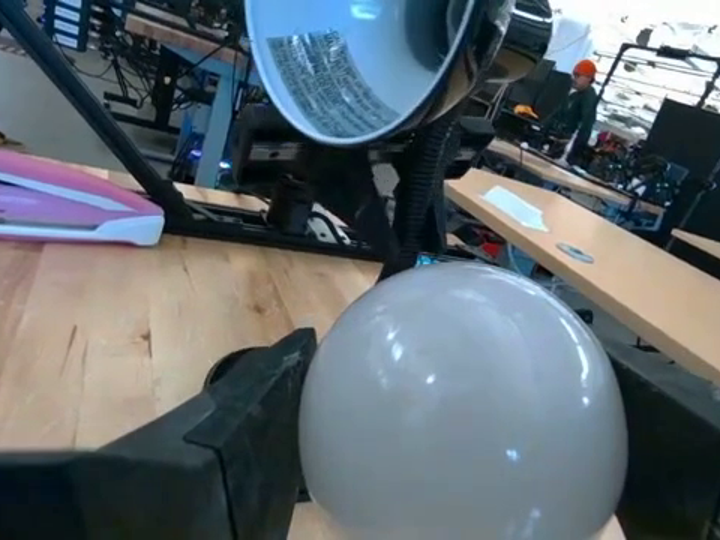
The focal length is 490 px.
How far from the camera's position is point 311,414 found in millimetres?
87

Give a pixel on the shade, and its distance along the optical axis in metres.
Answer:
(356, 60), 0.249 metres

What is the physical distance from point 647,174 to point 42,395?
372.1 cm

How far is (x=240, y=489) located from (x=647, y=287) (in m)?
0.975

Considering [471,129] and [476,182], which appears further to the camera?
[476,182]

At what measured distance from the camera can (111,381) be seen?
360 millimetres

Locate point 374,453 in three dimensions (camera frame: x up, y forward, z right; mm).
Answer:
(-30, 79, 2)

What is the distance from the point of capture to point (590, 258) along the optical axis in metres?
0.924

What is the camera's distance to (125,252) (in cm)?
52.6

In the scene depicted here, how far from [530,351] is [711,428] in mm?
27

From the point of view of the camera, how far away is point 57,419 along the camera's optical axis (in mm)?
319

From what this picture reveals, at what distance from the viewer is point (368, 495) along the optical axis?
79 millimetres

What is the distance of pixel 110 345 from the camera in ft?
1.287

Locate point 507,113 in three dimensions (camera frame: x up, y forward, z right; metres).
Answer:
(1.283, 3.886, 1.211)

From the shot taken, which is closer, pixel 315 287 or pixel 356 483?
pixel 356 483

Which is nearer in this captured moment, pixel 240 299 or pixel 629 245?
pixel 240 299

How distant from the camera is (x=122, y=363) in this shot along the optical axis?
379mm

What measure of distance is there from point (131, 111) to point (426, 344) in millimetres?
3524
